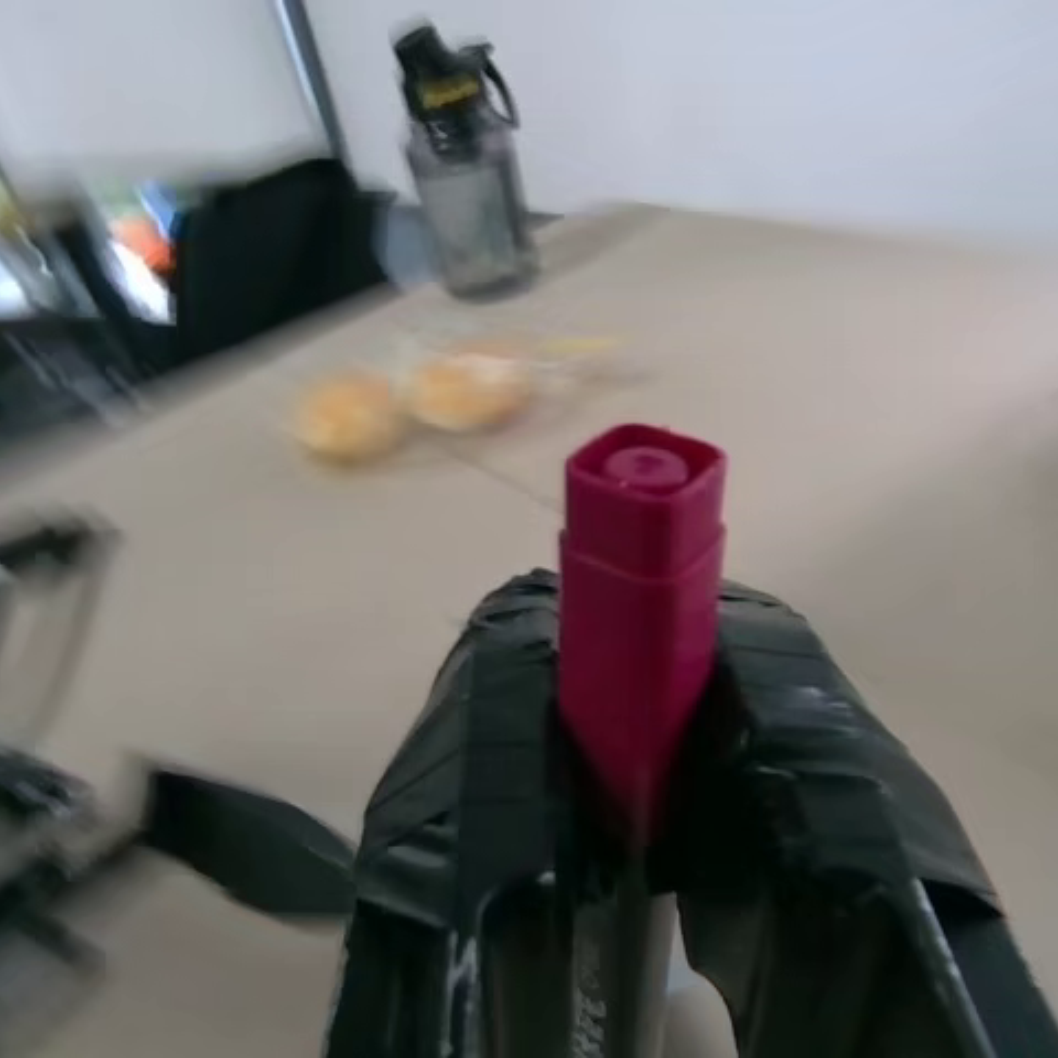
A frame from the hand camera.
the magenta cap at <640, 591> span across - 0.5 inches
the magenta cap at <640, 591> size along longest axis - 1.2 inches
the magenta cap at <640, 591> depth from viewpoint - 2.3 inches
